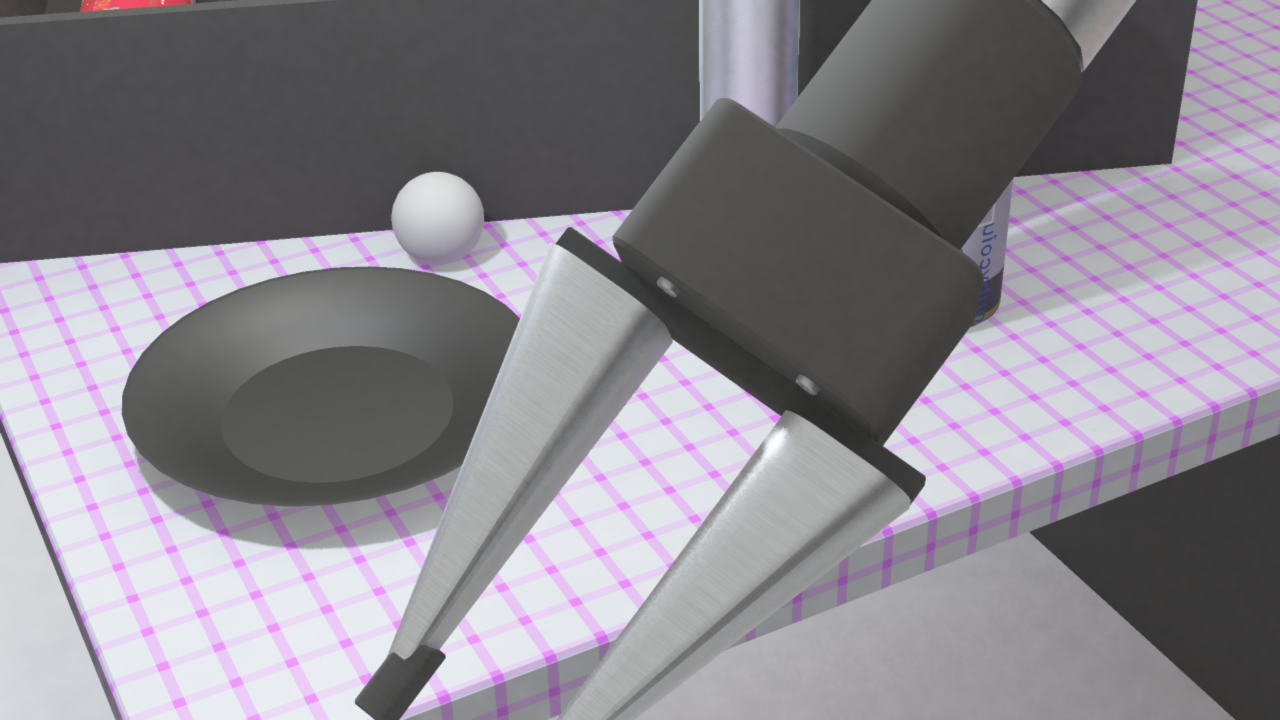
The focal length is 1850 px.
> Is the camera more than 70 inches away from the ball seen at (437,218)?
No
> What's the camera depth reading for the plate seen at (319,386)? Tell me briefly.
Maybe 30.7 inches.
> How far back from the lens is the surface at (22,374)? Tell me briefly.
Maybe 31.4 inches.
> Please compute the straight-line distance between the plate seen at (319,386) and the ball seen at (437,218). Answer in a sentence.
It comes to 4.1 inches.
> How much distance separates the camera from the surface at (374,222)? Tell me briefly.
Roughly 35.0 inches from the viewpoint.
